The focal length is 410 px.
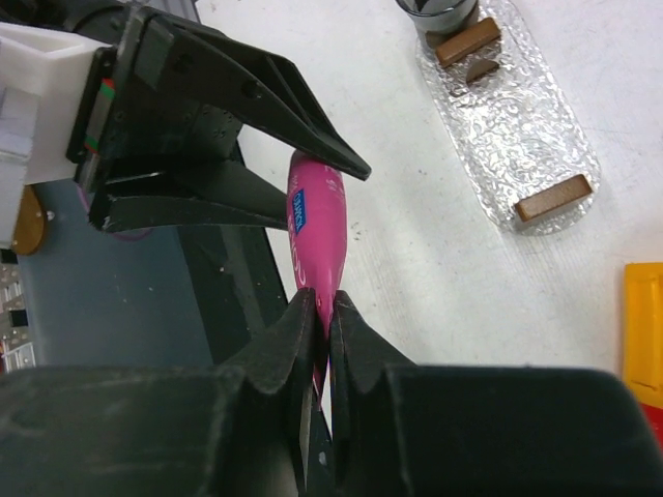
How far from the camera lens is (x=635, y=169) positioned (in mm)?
391

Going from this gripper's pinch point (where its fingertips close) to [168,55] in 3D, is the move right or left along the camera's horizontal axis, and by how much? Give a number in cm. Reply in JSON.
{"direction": "left", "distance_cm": 5.3}

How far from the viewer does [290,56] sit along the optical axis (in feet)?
1.824

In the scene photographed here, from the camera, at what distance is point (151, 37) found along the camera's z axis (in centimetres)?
13.9

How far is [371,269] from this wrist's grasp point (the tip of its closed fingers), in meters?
0.342

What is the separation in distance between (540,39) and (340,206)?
40.0 cm

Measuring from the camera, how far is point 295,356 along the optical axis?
0.274 ft

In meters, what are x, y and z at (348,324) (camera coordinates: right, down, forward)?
(0.005, 0.020, 0.104)

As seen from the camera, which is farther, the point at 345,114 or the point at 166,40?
the point at 345,114

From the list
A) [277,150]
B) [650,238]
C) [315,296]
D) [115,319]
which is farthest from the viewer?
[115,319]

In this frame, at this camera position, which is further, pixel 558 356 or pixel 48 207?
pixel 48 207

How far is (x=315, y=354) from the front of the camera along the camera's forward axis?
4.46 inches

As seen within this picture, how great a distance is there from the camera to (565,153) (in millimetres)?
414

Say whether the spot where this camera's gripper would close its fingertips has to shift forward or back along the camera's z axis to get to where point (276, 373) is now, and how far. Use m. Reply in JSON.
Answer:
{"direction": "back", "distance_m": 0.076}

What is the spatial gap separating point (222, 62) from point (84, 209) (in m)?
0.655

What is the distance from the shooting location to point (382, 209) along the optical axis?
48.7 cm

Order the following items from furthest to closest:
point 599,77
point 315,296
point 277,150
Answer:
1. point 277,150
2. point 599,77
3. point 315,296

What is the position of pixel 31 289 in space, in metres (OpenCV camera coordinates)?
(-0.537, 0.077, 0.728)

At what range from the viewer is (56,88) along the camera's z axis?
0.474 feet

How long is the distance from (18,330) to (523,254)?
81.8 centimetres

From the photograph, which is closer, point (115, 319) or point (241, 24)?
point (241, 24)

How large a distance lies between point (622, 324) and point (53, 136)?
465mm

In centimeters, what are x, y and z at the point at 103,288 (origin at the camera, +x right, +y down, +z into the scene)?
(-36.8, 6.7, 65.8)

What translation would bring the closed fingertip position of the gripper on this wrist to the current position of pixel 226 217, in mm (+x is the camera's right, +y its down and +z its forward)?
(-50, -34, 59)

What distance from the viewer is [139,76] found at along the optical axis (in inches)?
5.74

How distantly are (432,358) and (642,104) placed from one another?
13.02 inches

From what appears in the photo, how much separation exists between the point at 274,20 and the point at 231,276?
36.6cm
